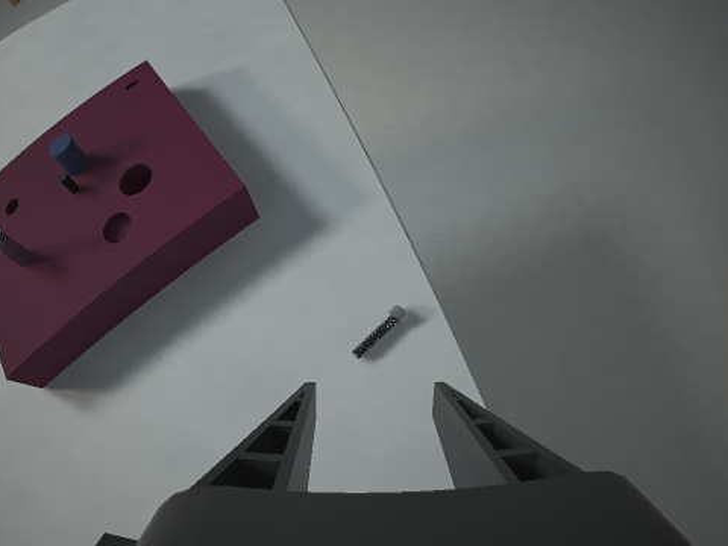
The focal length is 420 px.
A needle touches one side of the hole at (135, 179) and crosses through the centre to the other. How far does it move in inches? 0.9 inches
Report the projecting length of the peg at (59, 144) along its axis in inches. 0.9 inches
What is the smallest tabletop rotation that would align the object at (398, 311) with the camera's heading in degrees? 46°
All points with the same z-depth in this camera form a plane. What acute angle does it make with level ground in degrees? 21°
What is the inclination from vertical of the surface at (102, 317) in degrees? 0°
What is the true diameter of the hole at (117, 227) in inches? 0.8 inches
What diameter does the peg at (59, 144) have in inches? 0.7 inches
